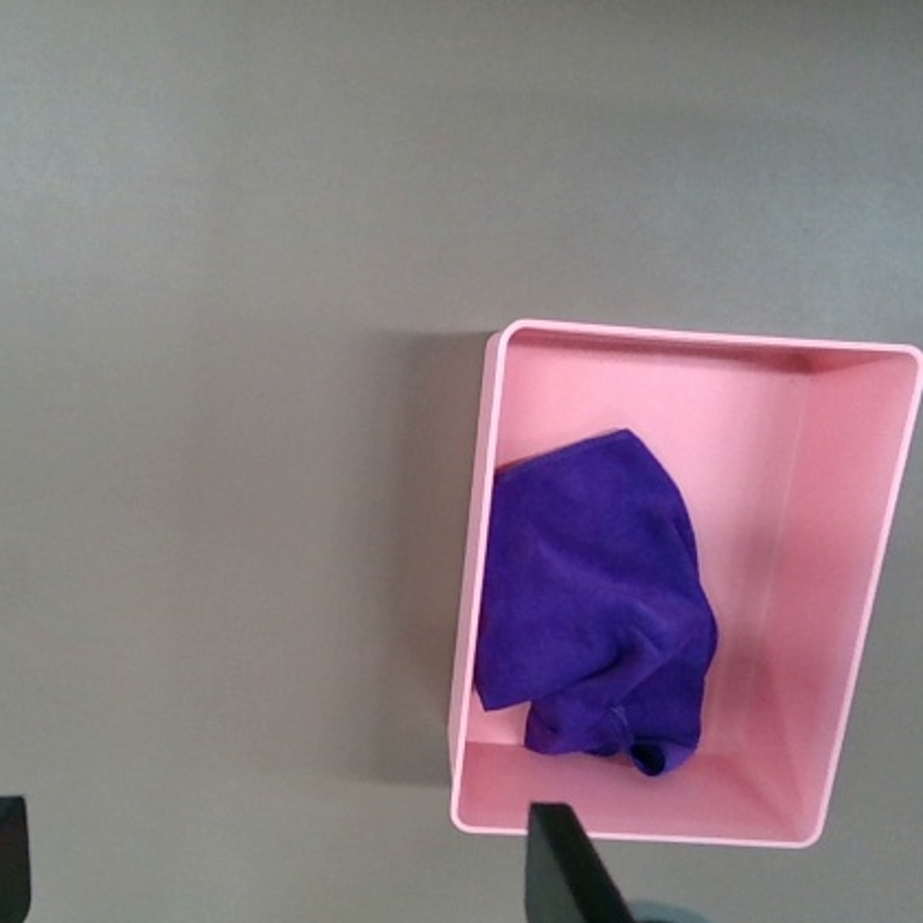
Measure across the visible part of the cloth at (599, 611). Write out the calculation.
Actual size ≈ 23.0 cm
Opposite edges: (585, 750), (618, 430)
Size in the image = √((618 - 585)² + (750 - 430)²) = 322 px
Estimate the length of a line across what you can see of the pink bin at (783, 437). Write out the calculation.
Actual size ≈ 25.0 cm
Opposite edges: (466, 566), (870, 607)
Size in the image = √((870 - 466)² + (607 - 566)²) = 406 px
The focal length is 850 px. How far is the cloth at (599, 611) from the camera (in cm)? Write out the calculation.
Depth = focal length · actual size / size in the image = 850 · 23.0 / 322 = 60.7 cm
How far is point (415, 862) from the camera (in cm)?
66.2
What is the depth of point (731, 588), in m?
0.609
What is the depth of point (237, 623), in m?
0.612
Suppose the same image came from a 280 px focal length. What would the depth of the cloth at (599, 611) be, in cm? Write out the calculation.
Depth = focal length · actual size / size in the image = 280 · 23.0 / 322 = 20.0 cm
